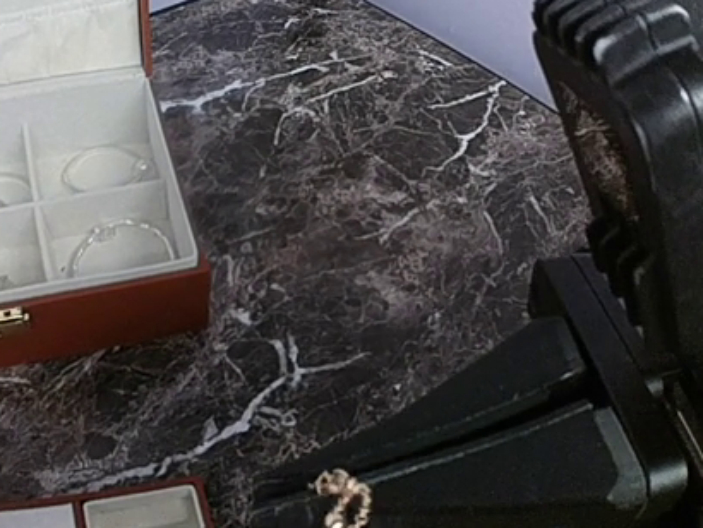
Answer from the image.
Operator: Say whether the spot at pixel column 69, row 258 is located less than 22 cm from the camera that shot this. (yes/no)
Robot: no
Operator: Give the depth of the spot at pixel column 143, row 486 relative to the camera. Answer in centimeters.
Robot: About 25.1 cm.
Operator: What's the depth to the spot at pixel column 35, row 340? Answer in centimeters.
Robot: I'd say 28.0 cm.
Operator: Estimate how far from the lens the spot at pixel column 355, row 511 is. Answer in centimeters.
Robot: Somewhere near 8.7 cm.
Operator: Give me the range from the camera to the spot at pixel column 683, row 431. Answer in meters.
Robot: Somewhere near 0.102 m.
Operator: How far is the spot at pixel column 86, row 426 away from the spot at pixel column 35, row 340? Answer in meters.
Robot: Roughly 0.053 m in a straight line.
